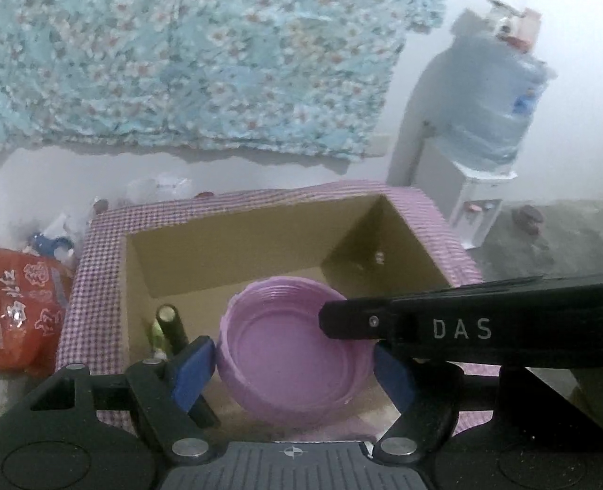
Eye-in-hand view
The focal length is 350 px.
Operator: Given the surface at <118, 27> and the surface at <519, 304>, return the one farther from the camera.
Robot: The surface at <118, 27>.
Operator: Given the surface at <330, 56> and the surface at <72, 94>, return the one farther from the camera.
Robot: The surface at <330, 56>.
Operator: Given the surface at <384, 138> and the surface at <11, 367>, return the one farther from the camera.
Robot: The surface at <384, 138>.
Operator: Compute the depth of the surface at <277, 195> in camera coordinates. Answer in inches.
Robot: 22.2 inches.
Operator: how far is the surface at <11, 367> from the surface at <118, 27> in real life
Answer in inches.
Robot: 31.6 inches.
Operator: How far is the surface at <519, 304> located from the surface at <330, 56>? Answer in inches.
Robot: 37.4 inches.
